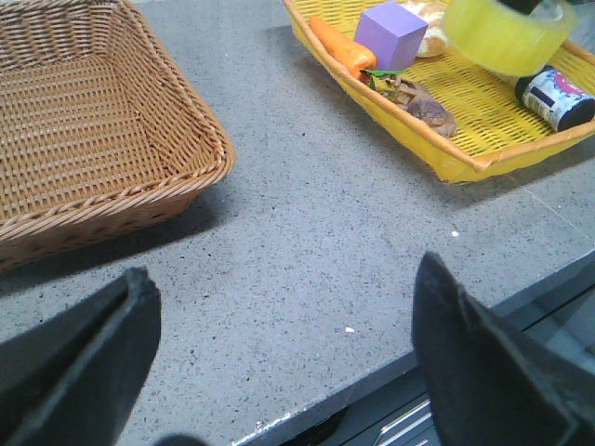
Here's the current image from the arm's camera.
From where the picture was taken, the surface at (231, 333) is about 0.300 meters away.
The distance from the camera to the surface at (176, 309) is 0.308 meters.
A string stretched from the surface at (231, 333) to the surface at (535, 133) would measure 0.393 meters.
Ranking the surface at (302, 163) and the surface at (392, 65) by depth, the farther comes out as the surface at (392, 65).
